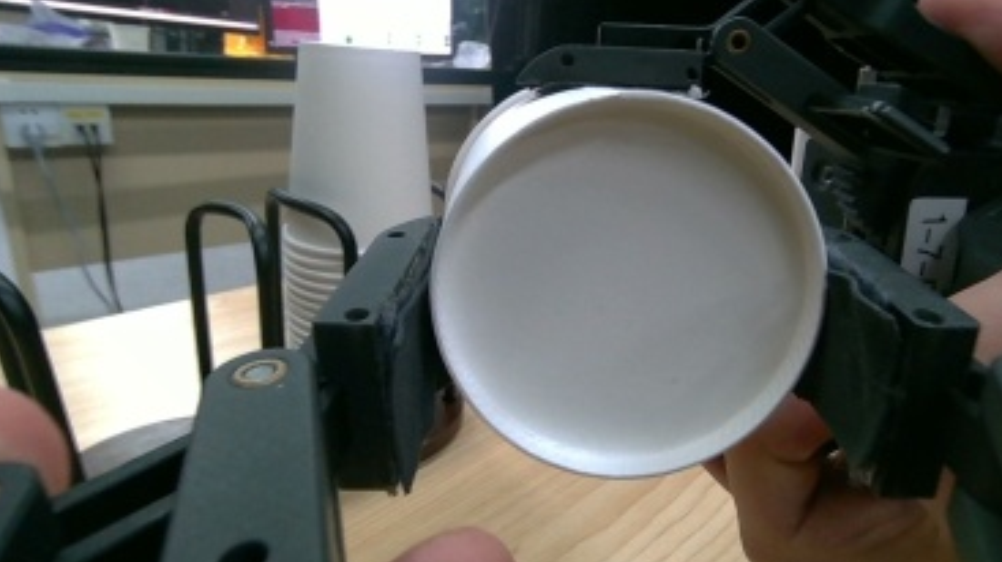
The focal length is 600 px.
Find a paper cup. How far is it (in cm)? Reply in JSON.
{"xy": [629, 265], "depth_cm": 9.0}
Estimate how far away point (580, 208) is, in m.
0.089
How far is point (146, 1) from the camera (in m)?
1.505
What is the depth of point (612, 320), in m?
0.090
